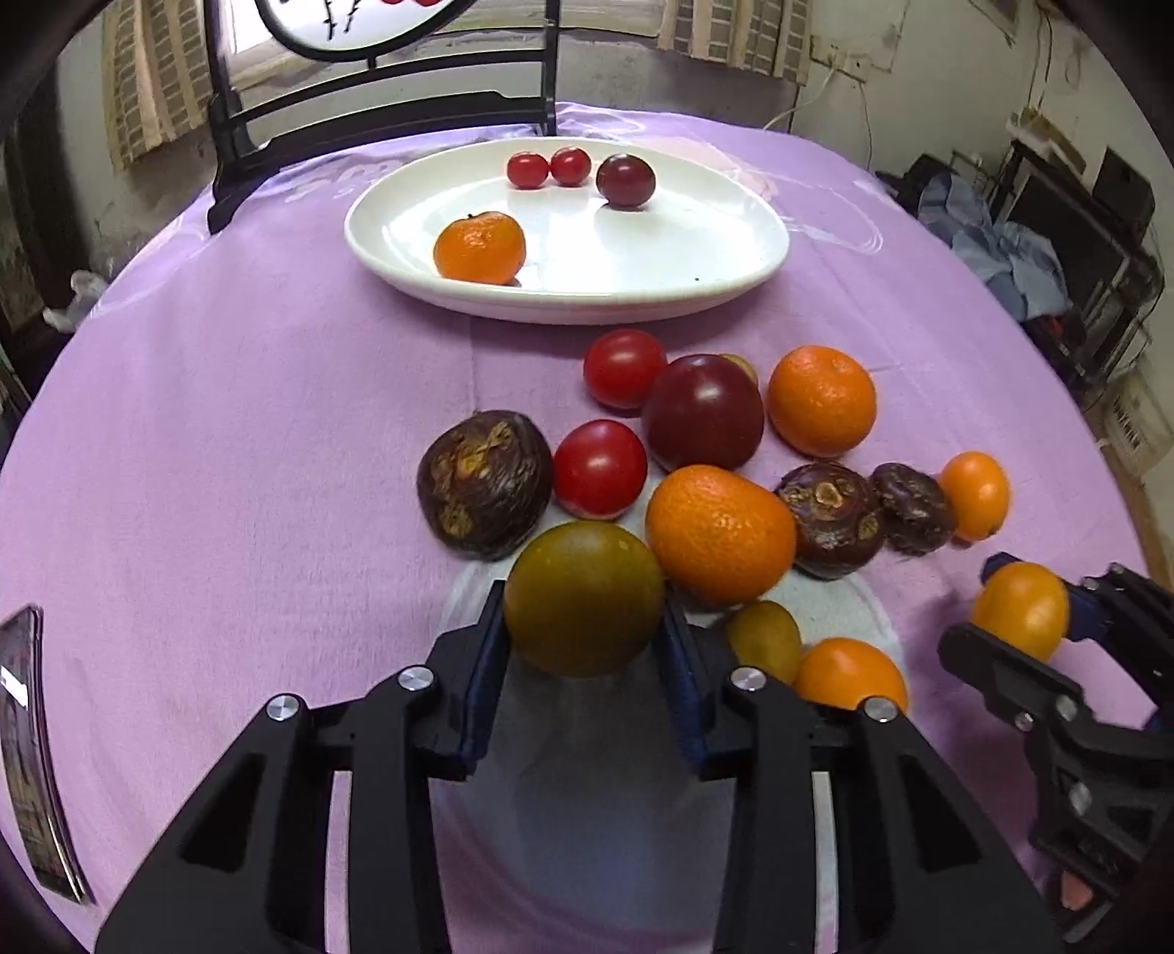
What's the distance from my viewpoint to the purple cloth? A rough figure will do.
15 cm
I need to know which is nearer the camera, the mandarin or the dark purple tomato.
The dark purple tomato
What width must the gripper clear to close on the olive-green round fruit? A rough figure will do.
4 cm
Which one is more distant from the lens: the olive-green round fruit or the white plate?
The white plate
